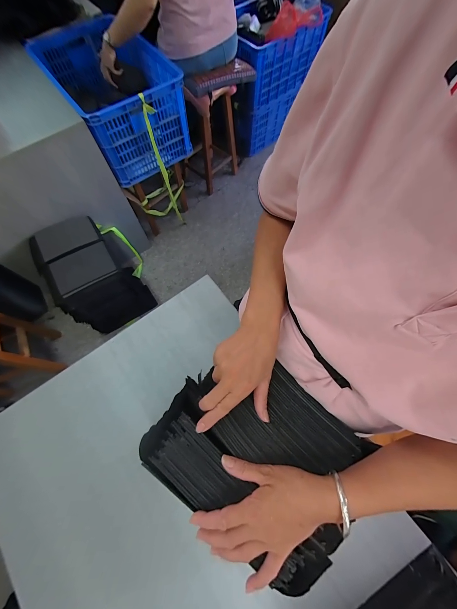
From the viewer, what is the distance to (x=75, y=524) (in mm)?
428

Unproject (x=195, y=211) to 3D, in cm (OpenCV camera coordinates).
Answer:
(-21.5, -59.8, 155.0)

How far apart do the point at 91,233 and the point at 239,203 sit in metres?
0.91

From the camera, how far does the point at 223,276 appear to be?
140.2 centimetres

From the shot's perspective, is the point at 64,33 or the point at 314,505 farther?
the point at 64,33

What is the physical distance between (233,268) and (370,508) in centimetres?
124.9

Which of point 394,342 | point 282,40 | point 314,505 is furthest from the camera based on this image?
point 282,40

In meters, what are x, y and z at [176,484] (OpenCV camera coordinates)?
(-0.071, 0.245, 0.328)

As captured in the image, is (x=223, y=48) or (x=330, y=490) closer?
(x=330, y=490)

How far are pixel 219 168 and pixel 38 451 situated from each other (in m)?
1.62

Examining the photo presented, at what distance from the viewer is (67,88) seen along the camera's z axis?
1100 mm

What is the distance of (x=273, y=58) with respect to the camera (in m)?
1.30

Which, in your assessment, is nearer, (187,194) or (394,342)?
(394,342)

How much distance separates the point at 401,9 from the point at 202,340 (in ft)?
1.66

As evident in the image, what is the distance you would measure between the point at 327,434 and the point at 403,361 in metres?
0.18

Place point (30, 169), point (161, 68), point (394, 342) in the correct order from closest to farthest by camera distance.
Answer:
point (394, 342) → point (30, 169) → point (161, 68)

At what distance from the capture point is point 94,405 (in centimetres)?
51.3

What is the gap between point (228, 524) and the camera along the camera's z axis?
291 millimetres

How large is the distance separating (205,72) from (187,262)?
2.898 feet

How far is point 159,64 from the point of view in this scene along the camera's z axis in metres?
0.94

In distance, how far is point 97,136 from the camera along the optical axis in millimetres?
871

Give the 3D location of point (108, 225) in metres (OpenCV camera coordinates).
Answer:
(-0.580, -0.383, 1.162)

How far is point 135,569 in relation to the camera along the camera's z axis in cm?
40.5
